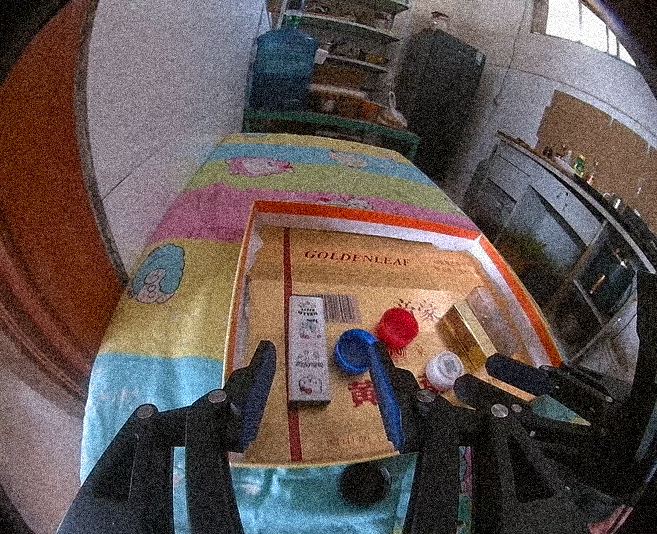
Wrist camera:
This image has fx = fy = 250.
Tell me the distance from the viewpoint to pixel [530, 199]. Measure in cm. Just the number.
100.5
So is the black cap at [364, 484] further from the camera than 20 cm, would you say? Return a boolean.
false
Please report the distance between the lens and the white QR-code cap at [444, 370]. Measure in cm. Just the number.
16.0
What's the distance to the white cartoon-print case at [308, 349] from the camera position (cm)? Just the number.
15.5
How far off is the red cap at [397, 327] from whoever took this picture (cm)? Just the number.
18.9
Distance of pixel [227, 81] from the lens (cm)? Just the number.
45.1
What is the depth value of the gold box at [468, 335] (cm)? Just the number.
18.6
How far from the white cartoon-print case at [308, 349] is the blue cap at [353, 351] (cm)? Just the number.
3.3
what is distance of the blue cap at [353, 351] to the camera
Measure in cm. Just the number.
16.8
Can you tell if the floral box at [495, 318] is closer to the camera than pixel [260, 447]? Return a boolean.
false
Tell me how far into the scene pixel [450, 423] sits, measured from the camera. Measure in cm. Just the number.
6.1
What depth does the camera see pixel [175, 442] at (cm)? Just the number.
6.0
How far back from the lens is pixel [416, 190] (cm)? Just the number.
44.4
